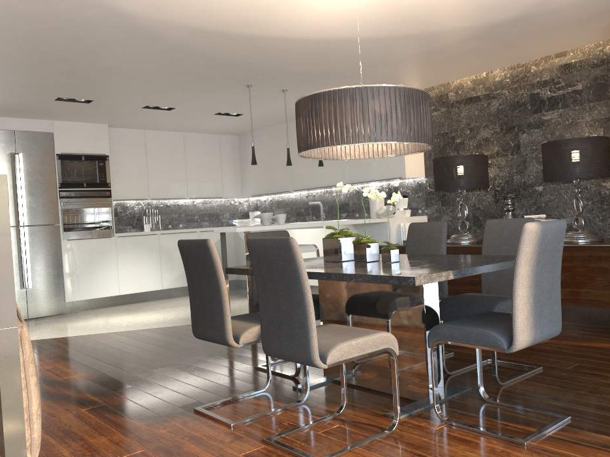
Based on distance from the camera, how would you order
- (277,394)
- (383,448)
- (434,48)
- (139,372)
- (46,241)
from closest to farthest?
1. (383,448)
2. (277,394)
3. (139,372)
4. (434,48)
5. (46,241)

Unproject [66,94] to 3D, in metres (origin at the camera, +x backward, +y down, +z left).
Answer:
(-6.30, -1.41, 2.50)

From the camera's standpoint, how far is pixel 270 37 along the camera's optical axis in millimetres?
4611

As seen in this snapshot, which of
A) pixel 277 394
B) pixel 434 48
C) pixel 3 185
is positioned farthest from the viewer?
pixel 434 48

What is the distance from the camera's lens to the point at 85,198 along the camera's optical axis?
7.91 metres

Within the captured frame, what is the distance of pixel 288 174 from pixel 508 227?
5258 millimetres

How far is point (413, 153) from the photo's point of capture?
11.8 feet

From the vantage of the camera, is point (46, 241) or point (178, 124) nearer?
point (46, 241)

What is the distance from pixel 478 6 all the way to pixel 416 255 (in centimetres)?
190

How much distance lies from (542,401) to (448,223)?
155 inches

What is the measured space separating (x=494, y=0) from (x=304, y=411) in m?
3.03

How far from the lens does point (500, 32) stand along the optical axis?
4.65 meters

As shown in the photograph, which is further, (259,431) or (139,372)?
(139,372)

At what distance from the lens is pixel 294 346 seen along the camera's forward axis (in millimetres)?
2485

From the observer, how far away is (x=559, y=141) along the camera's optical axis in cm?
492

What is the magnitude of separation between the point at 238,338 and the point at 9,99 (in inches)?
191

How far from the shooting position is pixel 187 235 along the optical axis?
8772 millimetres

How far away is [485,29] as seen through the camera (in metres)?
4.57

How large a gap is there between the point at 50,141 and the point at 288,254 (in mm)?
6268

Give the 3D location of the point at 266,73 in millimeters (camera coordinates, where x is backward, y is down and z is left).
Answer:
(-5709, -1530, 375)

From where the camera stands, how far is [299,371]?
3740mm

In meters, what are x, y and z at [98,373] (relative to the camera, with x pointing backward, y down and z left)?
(-4.32, 1.06, 1.49)

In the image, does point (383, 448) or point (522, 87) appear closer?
point (383, 448)
